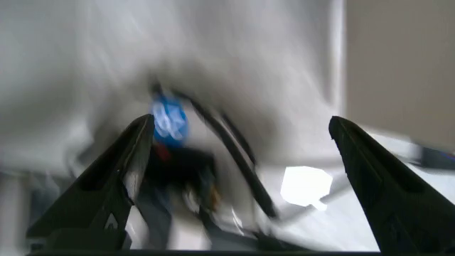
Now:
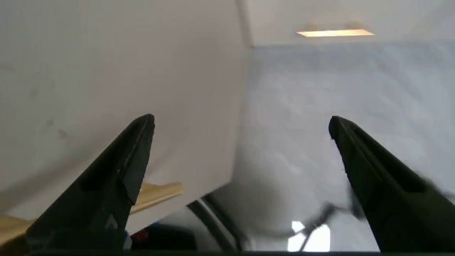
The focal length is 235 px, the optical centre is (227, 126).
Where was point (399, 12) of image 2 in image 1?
out of view
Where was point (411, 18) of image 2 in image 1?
out of view
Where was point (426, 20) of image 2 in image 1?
out of view
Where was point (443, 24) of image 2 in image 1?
out of view
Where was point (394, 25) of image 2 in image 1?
out of view
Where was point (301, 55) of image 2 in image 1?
out of view
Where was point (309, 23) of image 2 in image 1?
out of view
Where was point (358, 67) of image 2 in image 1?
out of view
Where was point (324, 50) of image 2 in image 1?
out of view
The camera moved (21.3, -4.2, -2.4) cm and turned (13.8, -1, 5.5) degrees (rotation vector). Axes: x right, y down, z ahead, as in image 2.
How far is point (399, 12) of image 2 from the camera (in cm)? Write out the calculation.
In image 1: out of view, so can't triangulate
Depth by eye ≈ 49.1 cm
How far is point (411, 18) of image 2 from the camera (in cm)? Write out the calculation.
In image 1: out of view, so can't triangulate
Depth by eye ≈ 51.2 cm
